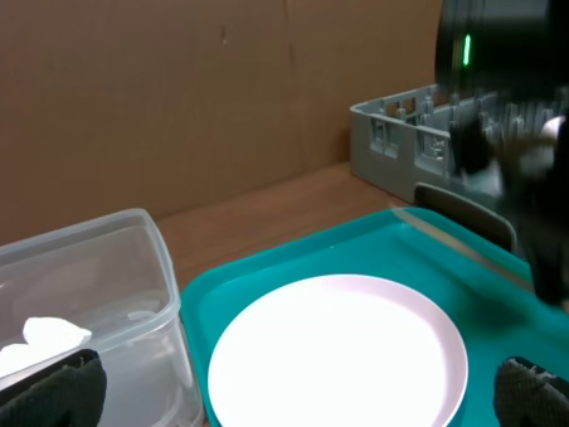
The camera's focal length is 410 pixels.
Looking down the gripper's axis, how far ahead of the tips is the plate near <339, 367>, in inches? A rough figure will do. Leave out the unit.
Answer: 6
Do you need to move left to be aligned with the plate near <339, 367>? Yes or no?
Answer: no
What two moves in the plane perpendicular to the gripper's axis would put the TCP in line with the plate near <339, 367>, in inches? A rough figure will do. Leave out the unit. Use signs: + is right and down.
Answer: 1, 6
